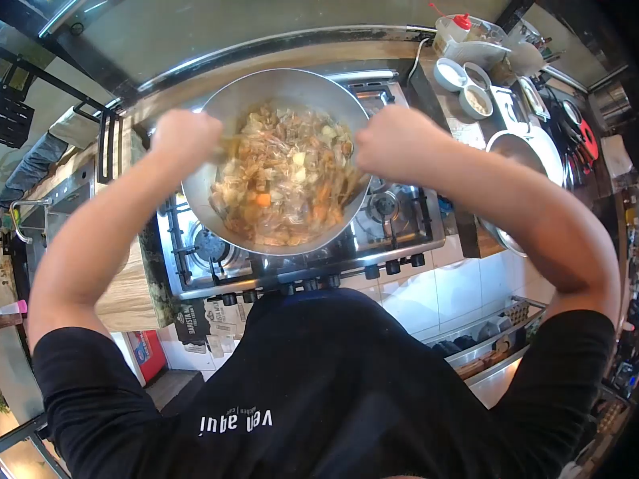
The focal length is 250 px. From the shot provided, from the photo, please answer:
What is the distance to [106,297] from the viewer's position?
0.520 metres

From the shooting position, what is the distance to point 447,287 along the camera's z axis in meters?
1.452

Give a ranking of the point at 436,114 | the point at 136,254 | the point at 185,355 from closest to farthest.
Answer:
the point at 136,254, the point at 436,114, the point at 185,355

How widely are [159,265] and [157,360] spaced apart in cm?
119.6

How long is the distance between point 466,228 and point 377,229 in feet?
0.862

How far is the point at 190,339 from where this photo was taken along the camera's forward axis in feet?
4.629

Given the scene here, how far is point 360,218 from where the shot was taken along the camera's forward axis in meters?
0.639

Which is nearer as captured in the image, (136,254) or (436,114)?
(136,254)

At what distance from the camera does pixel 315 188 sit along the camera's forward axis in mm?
488

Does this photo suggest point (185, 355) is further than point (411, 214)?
Yes

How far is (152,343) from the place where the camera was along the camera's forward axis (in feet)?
4.212

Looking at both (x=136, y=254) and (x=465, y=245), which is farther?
(x=465, y=245)

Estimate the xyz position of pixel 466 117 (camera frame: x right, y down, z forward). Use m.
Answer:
(0.449, -0.361, 0.573)

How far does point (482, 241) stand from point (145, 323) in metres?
0.959

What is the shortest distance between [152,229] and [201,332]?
107.5 cm

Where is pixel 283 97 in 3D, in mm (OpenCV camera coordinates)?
(-78, -342, 515)

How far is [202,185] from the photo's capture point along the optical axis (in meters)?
0.488

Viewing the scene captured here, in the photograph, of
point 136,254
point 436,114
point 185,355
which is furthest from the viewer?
point 185,355

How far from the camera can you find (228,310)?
4.641 feet

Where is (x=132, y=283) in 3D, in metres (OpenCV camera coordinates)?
(-0.519, 0.123, 0.532)

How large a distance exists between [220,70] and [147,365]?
1.681 meters

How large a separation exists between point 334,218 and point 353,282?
989 millimetres

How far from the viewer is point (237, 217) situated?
49.7 centimetres
